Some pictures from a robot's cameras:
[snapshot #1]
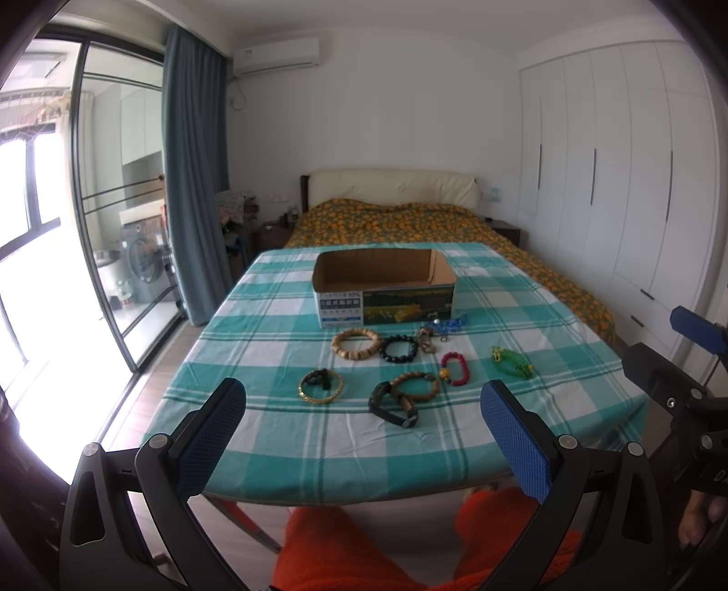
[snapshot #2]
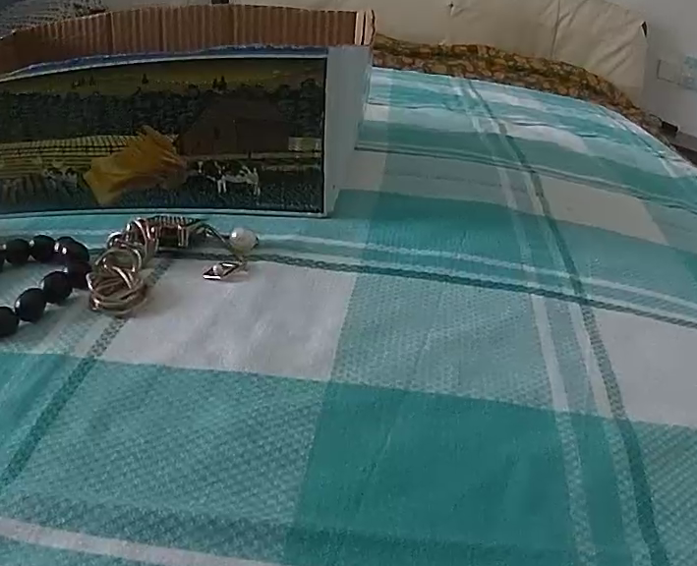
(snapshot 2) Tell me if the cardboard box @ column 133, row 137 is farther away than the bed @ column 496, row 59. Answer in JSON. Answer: {"estimate": false}
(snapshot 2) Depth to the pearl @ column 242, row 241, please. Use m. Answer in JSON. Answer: {"estimate_m": 0.26}
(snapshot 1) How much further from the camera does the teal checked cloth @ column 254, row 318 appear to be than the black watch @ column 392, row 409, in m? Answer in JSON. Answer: {"estimate_m": 0.22}
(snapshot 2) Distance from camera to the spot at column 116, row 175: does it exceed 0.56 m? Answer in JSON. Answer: {"estimate": false}
